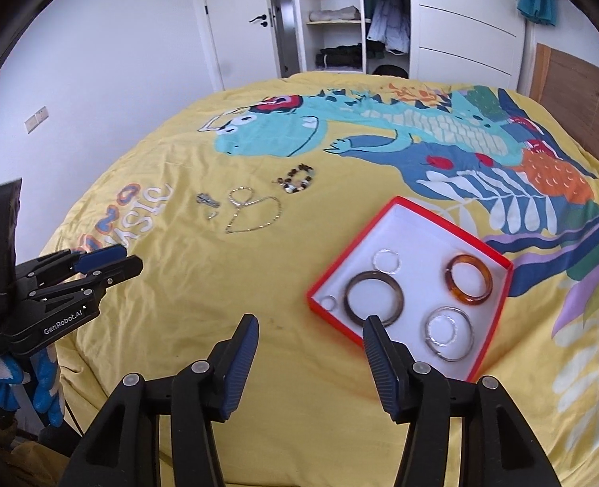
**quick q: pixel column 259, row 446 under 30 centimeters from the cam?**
yes

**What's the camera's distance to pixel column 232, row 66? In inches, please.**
about 70.0 inches

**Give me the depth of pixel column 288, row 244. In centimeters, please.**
about 35.6 centimeters

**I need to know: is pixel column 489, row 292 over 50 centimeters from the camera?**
no

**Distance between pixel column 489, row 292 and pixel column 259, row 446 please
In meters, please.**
about 0.335 meters

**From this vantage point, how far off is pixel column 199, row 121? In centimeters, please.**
about 81.5 centimeters

